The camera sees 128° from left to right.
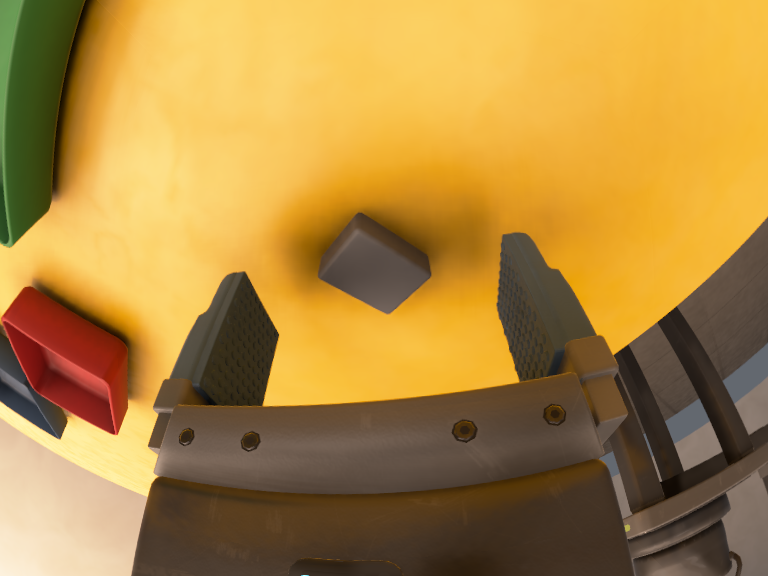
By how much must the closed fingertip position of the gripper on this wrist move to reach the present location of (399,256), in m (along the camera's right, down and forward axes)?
(0.009, -0.013, 0.001)

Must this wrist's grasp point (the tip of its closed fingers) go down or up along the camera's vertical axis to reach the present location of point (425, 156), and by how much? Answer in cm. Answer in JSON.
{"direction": "up", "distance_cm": 4.9}

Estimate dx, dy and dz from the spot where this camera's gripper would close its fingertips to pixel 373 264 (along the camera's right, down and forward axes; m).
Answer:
(-0.001, -0.010, 0.002)

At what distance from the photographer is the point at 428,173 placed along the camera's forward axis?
12.4cm

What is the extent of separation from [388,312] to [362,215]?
4.5 centimetres

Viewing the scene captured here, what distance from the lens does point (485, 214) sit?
0.445 ft

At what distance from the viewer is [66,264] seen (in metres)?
0.146

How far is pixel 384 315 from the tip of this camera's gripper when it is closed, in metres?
0.046

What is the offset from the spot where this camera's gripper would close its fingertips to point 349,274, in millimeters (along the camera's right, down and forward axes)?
(-11, -6, 6)

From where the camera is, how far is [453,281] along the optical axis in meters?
0.160

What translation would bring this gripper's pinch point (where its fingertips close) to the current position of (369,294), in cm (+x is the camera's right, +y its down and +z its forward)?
(-0.3, 0.2, 1.3)

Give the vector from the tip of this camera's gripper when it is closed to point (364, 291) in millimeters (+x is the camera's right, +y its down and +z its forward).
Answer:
(-5, 1, 12)

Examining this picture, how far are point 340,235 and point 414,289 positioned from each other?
3.8 cm

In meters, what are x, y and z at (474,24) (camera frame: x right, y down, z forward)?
(0.029, -0.086, 0.086)

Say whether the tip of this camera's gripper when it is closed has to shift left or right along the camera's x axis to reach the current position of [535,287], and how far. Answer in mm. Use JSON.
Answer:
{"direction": "right", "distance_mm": 46}

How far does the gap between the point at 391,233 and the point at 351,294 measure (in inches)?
1.21

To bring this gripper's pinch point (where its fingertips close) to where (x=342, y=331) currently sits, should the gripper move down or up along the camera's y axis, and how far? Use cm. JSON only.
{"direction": "down", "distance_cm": 2.2}

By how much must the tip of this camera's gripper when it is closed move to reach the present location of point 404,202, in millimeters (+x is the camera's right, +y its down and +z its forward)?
(11, -35, 1)

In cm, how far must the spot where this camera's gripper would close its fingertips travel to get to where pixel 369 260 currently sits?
1.2

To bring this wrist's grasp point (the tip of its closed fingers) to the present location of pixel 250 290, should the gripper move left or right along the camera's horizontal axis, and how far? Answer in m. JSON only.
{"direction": "left", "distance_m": 0.049}
